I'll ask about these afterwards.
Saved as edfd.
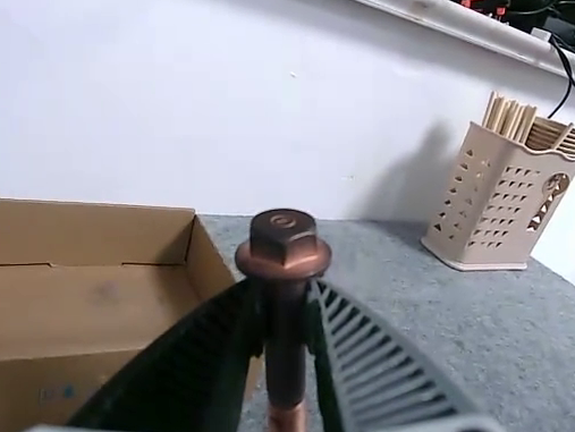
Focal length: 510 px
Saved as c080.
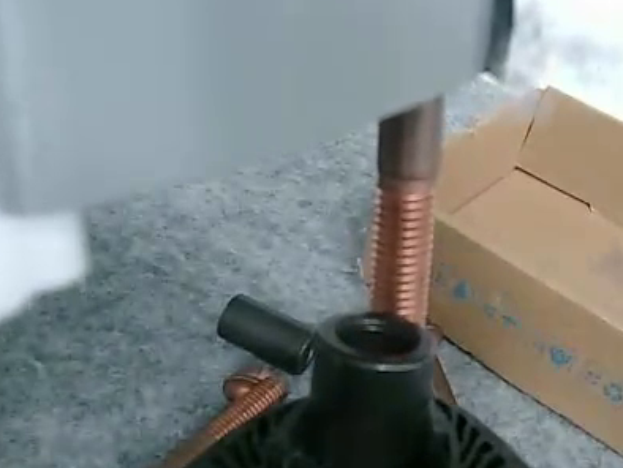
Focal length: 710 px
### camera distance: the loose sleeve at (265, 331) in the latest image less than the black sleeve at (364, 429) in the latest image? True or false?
false

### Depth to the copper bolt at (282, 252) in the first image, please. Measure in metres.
about 0.123 m

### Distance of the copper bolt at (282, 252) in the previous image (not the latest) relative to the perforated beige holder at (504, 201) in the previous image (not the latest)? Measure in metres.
about 0.500 m

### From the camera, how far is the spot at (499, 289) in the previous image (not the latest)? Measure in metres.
about 0.565 m

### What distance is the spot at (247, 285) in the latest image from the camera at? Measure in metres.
about 0.292 m

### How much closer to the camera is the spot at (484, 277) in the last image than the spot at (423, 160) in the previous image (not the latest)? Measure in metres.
0.380 m

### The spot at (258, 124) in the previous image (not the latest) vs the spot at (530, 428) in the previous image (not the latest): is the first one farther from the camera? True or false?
true

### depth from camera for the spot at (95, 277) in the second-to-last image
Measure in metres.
about 0.371 m

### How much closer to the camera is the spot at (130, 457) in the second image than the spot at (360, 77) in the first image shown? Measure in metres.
0.306 m

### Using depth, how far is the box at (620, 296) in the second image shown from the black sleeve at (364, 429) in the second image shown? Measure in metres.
about 0.253 m

